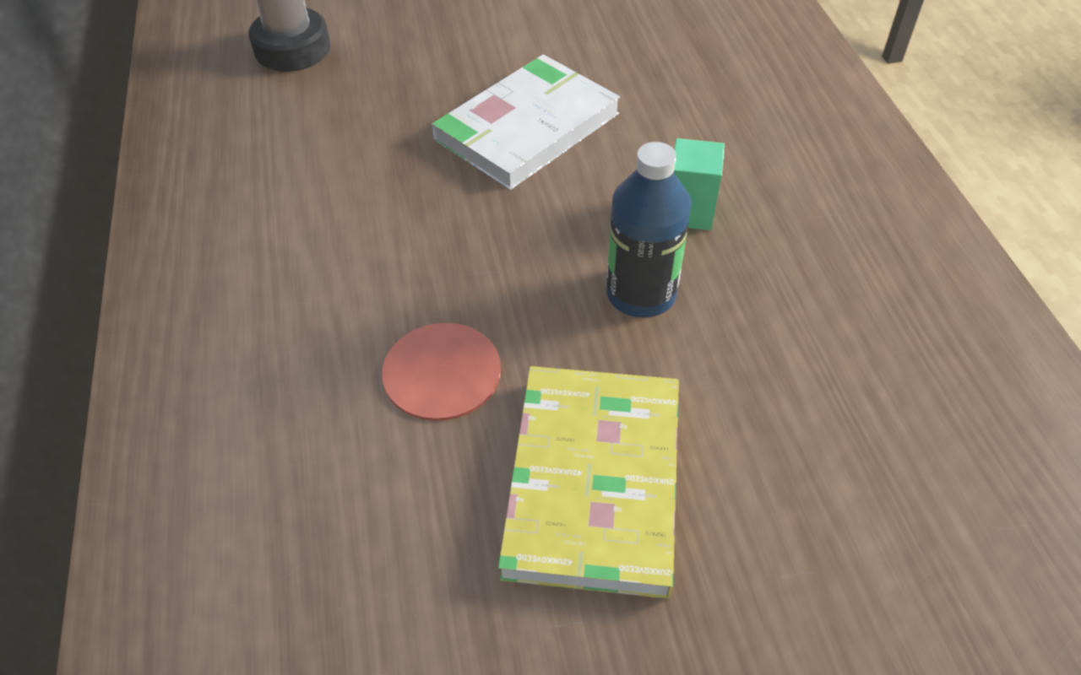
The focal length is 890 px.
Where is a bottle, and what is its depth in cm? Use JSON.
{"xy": [648, 234], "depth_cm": 72.8}
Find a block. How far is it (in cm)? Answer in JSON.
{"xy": [700, 178], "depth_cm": 82.9}
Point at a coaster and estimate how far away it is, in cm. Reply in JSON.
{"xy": [441, 371], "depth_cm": 77.0}
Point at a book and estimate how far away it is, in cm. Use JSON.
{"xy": [525, 121], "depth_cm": 95.2}
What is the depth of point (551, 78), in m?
0.999
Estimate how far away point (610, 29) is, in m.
1.098
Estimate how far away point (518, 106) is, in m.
0.968
